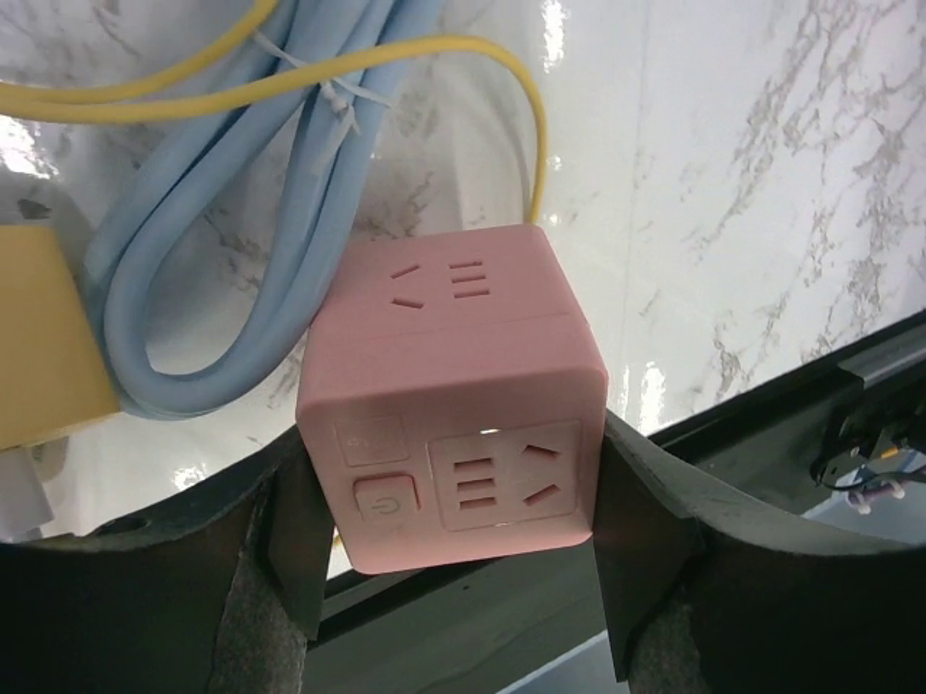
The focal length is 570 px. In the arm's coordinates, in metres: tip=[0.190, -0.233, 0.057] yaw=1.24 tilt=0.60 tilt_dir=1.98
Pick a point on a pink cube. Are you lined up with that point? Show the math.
Pink cube: at (455, 383)
Where the gripper would land if lowered straight down: (465, 420)
Error right in the picture ≈ -0.016 m
Error up in the picture ≈ 0.032 m
Picture right, in the arm's axes = (cos(yaw), sin(yaw)) = (cos(1.24), sin(1.24)) = (0.325, 0.946)
Picture up, in the arm's axes = (-sin(yaw), cos(yaw)) = (-0.946, 0.325)
Move = error right · picture right + error up · picture up = -0.016 · (0.325, 0.946) + 0.032 · (-0.946, 0.325) = (-0.035, -0.005) m
New position = tip + move = (0.190, -0.233) + (-0.035, -0.005) = (0.155, -0.238) m
Distance to move = √((-0.035)² + (-0.005)²) = 0.035 m
Lined up (within 0.02 m)? 0.035 ≥ 0.02, so no
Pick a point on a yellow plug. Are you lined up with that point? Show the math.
Yellow plug: at (55, 389)
Where the gripper would land if lowered straight down: (465, 420)
Error right in the picture ≈ -0.085 m
Error up in the picture ≈ 0.027 m
Picture right, in the arm's axes = (cos(yaw), sin(yaw)) = (cos(1.24), sin(1.24)) = (0.325, 0.946)
Picture up, in the arm's axes = (-sin(yaw), cos(yaw)) = (-0.946, 0.325)
Move = error right · picture right + error up · picture up = -0.085 · (0.325, 0.946) + 0.027 · (-0.946, 0.325) = (-0.053, -0.072) m
New position = tip + move = (0.190, -0.233) + (-0.053, -0.072) = (0.137, -0.305) m
Distance to move = √((-0.053)² + (-0.072)²) = 0.089 m
Lined up (within 0.02 m)? 0.089 ≥ 0.02, so no
